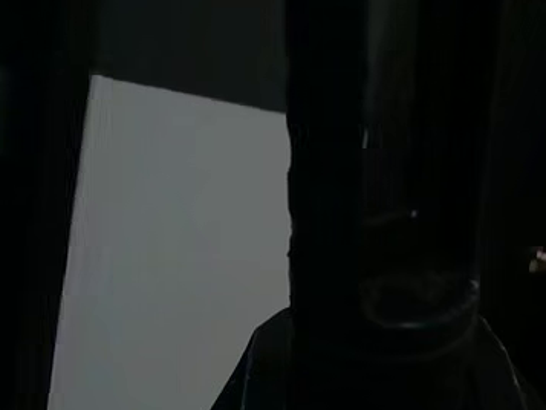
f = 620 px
- point (78, 351) camera range (cm): 55.7
- point (456, 401) z-depth (cm): 7.0
- point (115, 48) z distance from camera (cm): 51.6
